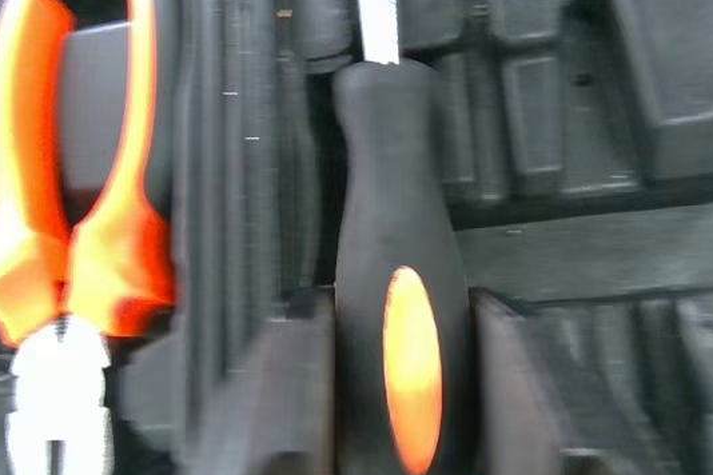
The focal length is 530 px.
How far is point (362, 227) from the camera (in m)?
0.082
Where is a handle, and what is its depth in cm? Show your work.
Location: (410, 356)
Edge pixels: (336, 314), (468, 307)
Span in the image = √((468 - 336)² + (314 - 307)²) = 132 px
True span ≈ 2.0 cm
Distance = focal length · true span / span in the image = 530 · 2.0 / 132 = 8.0 cm
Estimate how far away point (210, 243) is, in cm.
9.8
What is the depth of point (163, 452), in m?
0.100
